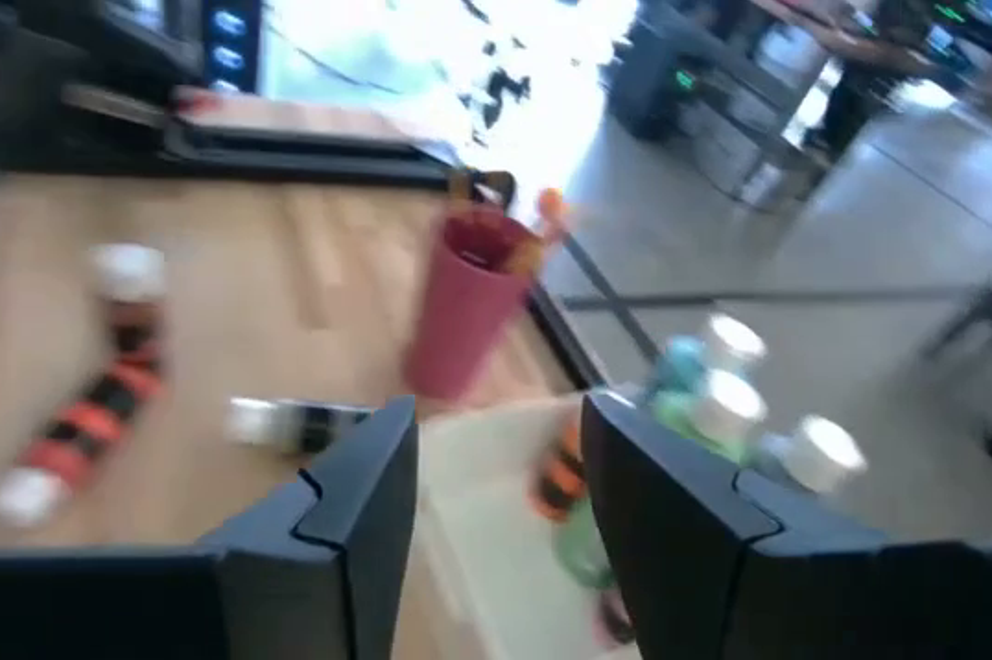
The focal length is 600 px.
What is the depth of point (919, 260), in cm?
318.9
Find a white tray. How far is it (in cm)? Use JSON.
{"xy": [509, 607], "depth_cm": 34.7}
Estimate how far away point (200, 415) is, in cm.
38.5
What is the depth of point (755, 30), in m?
3.02
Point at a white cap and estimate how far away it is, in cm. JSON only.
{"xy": [26, 495], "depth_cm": 29.5}
